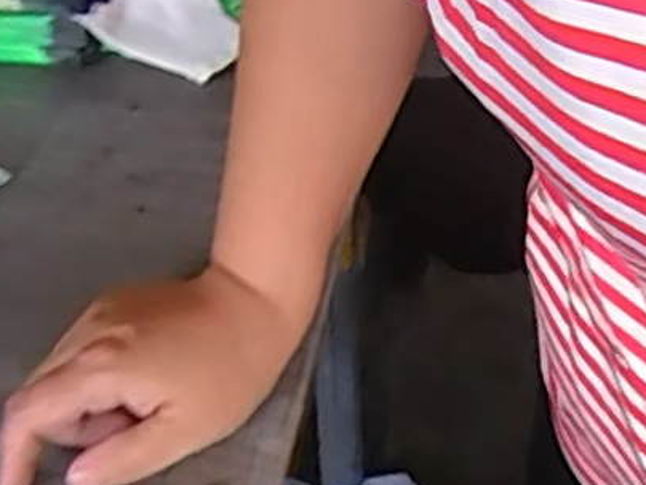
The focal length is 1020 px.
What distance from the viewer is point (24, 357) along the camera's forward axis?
0.475 m

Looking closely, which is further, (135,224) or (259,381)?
(135,224)

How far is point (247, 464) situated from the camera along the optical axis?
421 millimetres

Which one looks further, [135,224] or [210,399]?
[135,224]

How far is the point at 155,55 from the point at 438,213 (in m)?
0.452

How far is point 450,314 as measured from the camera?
4.544 ft

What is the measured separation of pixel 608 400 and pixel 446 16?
0.821 ft

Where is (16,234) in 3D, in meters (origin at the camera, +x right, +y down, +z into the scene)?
(-0.158, -0.005, 0.527)

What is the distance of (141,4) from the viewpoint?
2.030 feet

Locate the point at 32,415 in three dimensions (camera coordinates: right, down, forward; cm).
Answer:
(-11.0, 6.5, 39.3)

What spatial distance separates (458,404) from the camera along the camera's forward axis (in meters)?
1.359

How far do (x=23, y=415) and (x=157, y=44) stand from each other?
0.290 meters

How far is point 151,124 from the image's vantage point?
589mm

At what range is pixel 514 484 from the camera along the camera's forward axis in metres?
1.335

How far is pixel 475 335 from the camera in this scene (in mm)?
1393

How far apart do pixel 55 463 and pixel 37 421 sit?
0.110 feet

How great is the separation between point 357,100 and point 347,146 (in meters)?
0.021

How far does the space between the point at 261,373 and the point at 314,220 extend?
6.7 cm

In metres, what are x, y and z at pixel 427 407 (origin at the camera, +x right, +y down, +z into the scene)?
(0.137, 0.214, 1.344)

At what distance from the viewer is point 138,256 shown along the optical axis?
0.509 meters
